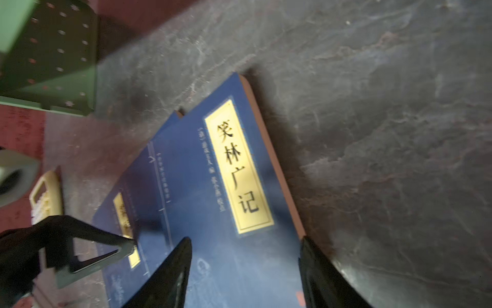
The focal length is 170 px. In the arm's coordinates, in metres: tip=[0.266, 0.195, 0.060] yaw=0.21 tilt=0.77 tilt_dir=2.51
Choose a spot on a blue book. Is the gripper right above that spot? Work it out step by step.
Blue book: pixel (202, 187)
Spot straight below the gripper: (264, 234)
Error right in the picture ≈ -0.058 m
Error up in the picture ≈ 0.025 m
Picture right, in the arm's axes = (cos(yaw), sin(yaw)) = (cos(0.21), sin(0.21)) = (0.978, 0.208)
Picture up, in the arm's axes = (-sin(yaw), cos(yaw)) = (-0.208, 0.978)
Move = error right · picture right + error up · picture up = -0.058 · (0.978, 0.208) + 0.025 · (-0.208, 0.978) = (-0.062, 0.012) m
Goal = tip + move = (0.266, 0.195) + (-0.062, 0.012) = (0.204, 0.207) m
Length of the move = √((-0.062)² + 0.012²) = 0.063 m
Lined up (within 0.02 m)? 0.063 ≥ 0.02, so no
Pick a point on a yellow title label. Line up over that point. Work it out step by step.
Yellow title label: pixel (252, 213)
Spot straight below the gripper: (264, 234)
Error right in the picture ≈ -0.010 m
Error up in the picture ≈ 0.011 m
Picture right, in the arm's axes = (cos(yaw), sin(yaw)) = (cos(0.21), sin(0.21)) = (0.978, 0.208)
Picture up, in the arm's axes = (-sin(yaw), cos(yaw)) = (-0.208, 0.978)
Move = error right · picture right + error up · picture up = -0.010 · (0.978, 0.208) + 0.011 · (-0.208, 0.978) = (-0.012, 0.009) m
Goal = tip + move = (0.266, 0.195) + (-0.012, 0.009) = (0.254, 0.204) m
Length of the move = √((-0.012)² + 0.009²) = 0.015 m
Lined up already (within 0.02 m)? 0.015 < 0.02, so yes
